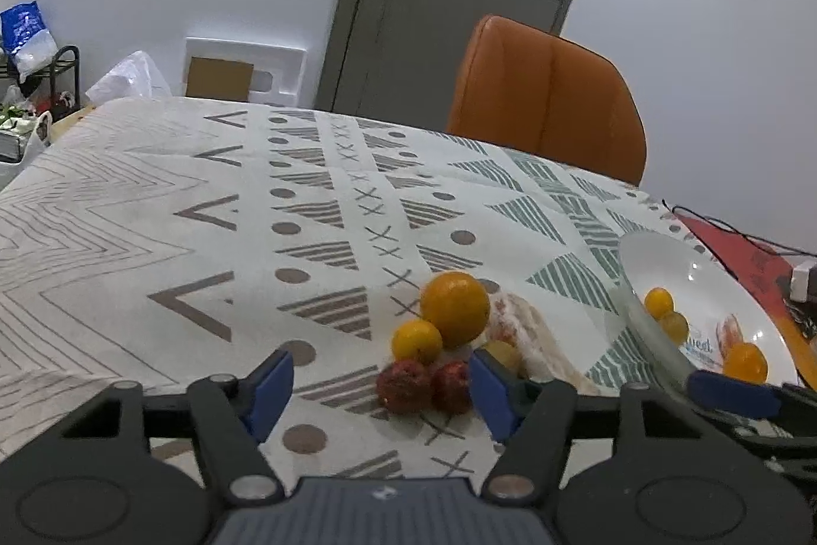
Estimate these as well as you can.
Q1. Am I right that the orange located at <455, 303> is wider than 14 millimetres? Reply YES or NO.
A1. YES

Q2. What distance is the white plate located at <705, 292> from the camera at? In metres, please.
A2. 0.336

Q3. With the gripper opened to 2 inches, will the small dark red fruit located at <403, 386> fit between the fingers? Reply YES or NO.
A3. YES

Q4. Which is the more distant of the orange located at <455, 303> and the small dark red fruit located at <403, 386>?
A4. orange

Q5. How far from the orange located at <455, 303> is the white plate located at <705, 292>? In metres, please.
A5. 0.295

